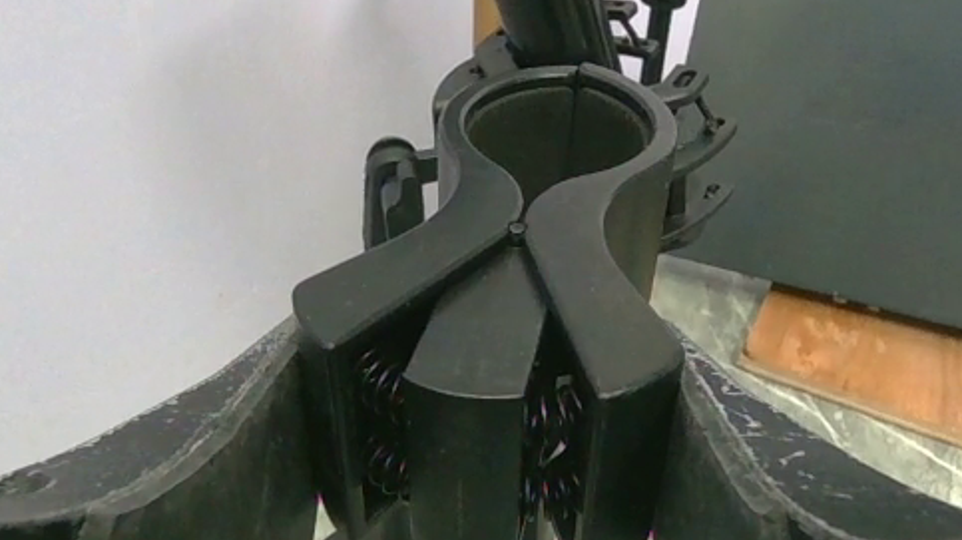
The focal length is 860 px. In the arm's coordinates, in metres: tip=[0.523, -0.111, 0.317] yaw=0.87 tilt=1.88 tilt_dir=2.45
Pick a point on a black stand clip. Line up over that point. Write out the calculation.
Black stand clip: pixel (586, 198)
Going straight down, the gripper lands at: (496, 333)
Gap right in the picture ≈ 0.014 m
Gap up in the picture ≈ 0.009 m
Picture right, in the arm's axes = (cos(yaw), sin(yaw)) = (cos(0.87), sin(0.87)) = (0.645, 0.764)
Picture up, in the arm's axes = (-sin(yaw), cos(yaw)) = (-0.764, 0.645)
Move = gap right × picture right + gap up × picture up = 0.014 × (0.645, 0.764) + 0.009 × (-0.764, 0.645) = (0.002, 0.017) m
Goal = tip + move = (0.523, -0.111) + (0.002, 0.017) = (0.525, -0.094) m
Length of the move = √(0.002² + 0.017²) = 0.017 m
Lined up to begin with (within 0.02 m)? 0.017 < 0.02, so yes
